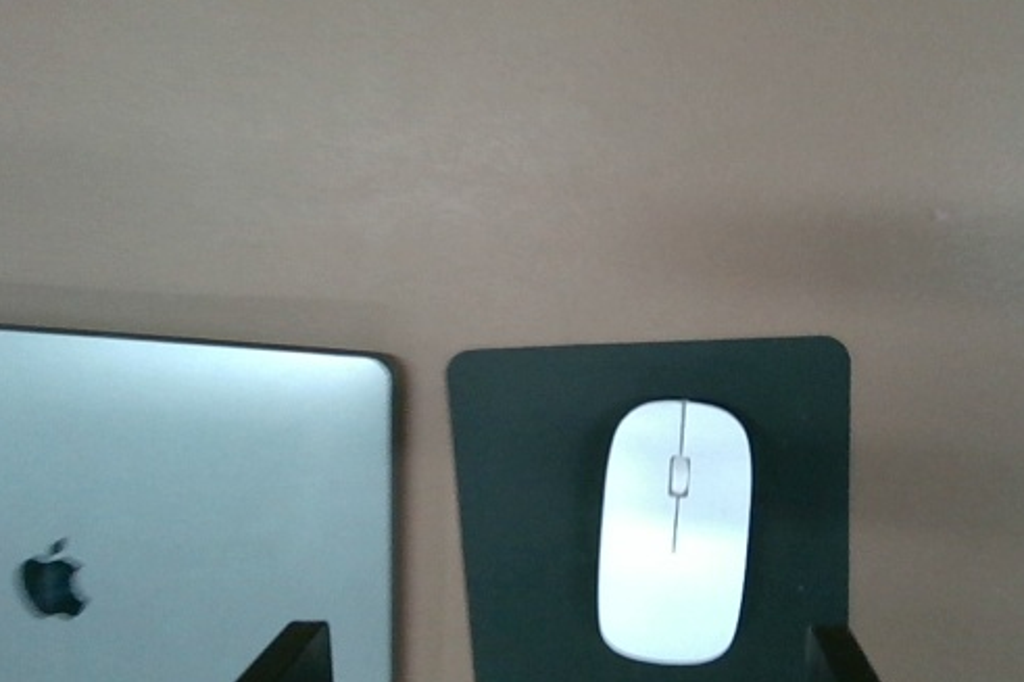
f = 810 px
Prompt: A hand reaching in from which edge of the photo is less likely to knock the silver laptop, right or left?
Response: right

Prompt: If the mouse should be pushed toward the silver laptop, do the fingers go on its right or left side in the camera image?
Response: right

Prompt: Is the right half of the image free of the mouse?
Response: no

